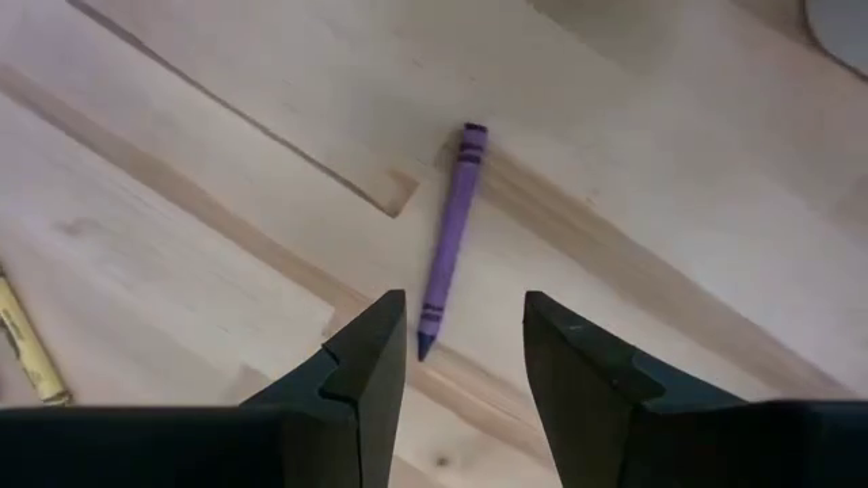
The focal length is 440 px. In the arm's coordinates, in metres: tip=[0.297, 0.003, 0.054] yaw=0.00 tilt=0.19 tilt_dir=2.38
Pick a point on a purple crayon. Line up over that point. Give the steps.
Purple crayon: at (475, 137)
Where the gripper would land: (481, 255)
Gap right in the image ~ -0.003 m
Gap up in the image ~ 0.043 m
Image right, in the arm's axes = (cos(yaw), sin(yaw)) = (cos(0.00), sin(0.00)) = (1.000, 0.000)
Image up, in the arm's axes = (-sin(yaw), cos(yaw)) = (0.000, 1.000)
Move = gap right * image right + gap up * image up = -0.003 * (1.000, 0.000) + 0.043 * (0.000, 1.000) = (-0.003, 0.043) m
Goal = tip + move = (0.297, 0.003) + (-0.003, 0.043) = (0.294, 0.046) m
Distance to move = sqrt((-0.003)**2 + 0.043**2) = 0.043 m
Lined up to begin with (within 0.02 m)? 0.043 >= 0.02, so no
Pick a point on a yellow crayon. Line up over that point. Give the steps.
Yellow crayon: at (52, 392)
Where the gripper would land: (481, 255)
Gap right in the image ~ -0.187 m
Gap up in the image ~ -0.066 m
Image right, in the arm's axes = (cos(yaw), sin(yaw)) = (cos(0.00), sin(0.00)) = (1.000, 0.000)
Image up, in the arm's axes = (-sin(yaw), cos(yaw)) = (0.000, 1.000)
Move = gap right * image right + gap up * image up = -0.187 * (1.000, 0.000) + (-0.066) * (0.000, 1.000) = (-0.187, -0.066) m
Goal = tip + move = (0.297, 0.003) + (-0.187, -0.066) = (0.110, -0.063) m
Distance to move = sqrt((-0.187)**2 + (-0.066)**2) = 0.198 m
Lined up to begin with (within 0.02 m)? 0.198 >= 0.02, so no
